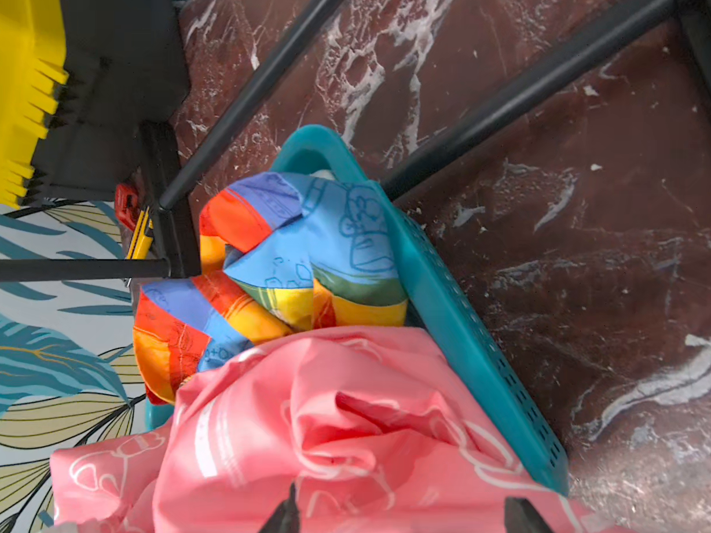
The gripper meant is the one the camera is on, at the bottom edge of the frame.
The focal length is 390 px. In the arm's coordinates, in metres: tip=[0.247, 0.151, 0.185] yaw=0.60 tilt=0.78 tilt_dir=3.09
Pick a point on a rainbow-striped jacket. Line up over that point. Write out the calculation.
Rainbow-striped jacket: at (288, 243)
Spot straight below the gripper: (585, 383)
Error right in the picture ~ -0.098 m
Error up in the picture ~ 0.072 m
Picture right, in the arm's axes = (cos(yaw), sin(yaw)) = (cos(0.60), sin(0.60)) = (0.825, 0.565)
Picture up, in the arm's axes = (-sin(yaw), cos(yaw)) = (-0.565, 0.825)
Move = error right * picture right + error up * picture up = -0.098 * (0.825, 0.565) + 0.072 * (-0.565, 0.825) = (-0.122, 0.004) m
Goal = tip + move = (0.247, 0.151) + (-0.122, 0.004) = (0.125, 0.155) m
Length of the move = sqrt((-0.122)**2 + 0.004**2) = 0.122 m
Lined up already (within 0.02 m)? 0.122 >= 0.02, so no
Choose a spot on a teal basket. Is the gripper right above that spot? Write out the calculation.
Teal basket: at (462, 340)
Spot straight below the gripper: (585, 383)
Error right in the picture ~ -0.029 m
Error up in the picture ~ 0.031 m
Picture right, in the arm's axes = (cos(yaw), sin(yaw)) = (cos(0.60), sin(0.60)) = (0.825, 0.565)
Picture up, in the arm's axes = (-sin(yaw), cos(yaw)) = (-0.565, 0.825)
Move = error right * picture right + error up * picture up = -0.029 * (0.825, 0.565) + 0.031 * (-0.565, 0.825) = (-0.041, 0.009) m
Goal = tip + move = (0.247, 0.151) + (-0.041, 0.009) = (0.206, 0.160) m
Length of the move = sqrt((-0.041)**2 + 0.009**2) = 0.042 m
Lined up (within 0.02 m)? 0.042 >= 0.02, so no
